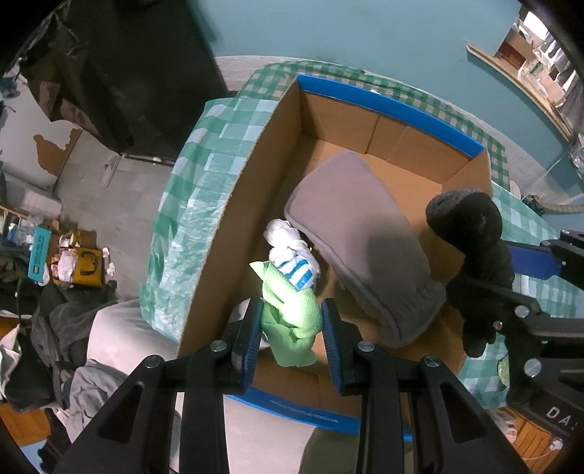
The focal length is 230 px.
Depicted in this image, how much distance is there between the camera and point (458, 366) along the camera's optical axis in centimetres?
12.6

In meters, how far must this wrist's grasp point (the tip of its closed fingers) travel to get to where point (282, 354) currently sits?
0.03

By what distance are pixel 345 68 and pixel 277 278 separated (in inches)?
35.39

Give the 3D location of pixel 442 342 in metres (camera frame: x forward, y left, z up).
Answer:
(0.163, -0.145, -0.093)

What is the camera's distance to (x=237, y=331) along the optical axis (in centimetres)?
9.1

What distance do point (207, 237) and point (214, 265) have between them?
0.12m

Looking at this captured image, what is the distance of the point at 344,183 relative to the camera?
221 mm

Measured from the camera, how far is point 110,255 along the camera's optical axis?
1.05 m

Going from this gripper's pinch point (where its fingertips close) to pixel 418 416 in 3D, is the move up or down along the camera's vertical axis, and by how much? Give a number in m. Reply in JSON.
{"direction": "down", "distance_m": 0.023}

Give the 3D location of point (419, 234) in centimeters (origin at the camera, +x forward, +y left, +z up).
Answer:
(25.6, -16.6, 1.4)

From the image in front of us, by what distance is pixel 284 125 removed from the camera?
0.21 metres

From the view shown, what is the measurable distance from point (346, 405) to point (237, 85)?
127.7 centimetres

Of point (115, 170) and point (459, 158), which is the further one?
point (115, 170)

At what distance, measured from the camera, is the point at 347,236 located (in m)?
0.21

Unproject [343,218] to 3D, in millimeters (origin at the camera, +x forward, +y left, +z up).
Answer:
(217, -52, 27)

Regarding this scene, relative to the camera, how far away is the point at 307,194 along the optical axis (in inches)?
9.63

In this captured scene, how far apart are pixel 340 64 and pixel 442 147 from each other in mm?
766

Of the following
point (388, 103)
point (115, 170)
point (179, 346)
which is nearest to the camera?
point (179, 346)

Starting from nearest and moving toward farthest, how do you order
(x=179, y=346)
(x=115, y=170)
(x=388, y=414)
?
(x=388, y=414) → (x=179, y=346) → (x=115, y=170)

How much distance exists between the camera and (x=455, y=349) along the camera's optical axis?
140 mm

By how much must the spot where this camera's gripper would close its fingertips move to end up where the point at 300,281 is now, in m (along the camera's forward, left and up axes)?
(0.080, -0.010, 0.001)

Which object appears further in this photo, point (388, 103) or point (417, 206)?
point (417, 206)

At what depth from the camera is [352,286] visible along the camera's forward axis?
0.698ft

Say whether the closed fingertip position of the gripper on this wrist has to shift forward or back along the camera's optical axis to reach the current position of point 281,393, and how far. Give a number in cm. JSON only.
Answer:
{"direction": "forward", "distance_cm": 3.3}

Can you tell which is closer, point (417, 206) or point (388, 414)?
point (388, 414)

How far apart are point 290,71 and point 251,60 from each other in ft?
0.70

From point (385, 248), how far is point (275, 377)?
16.3 cm
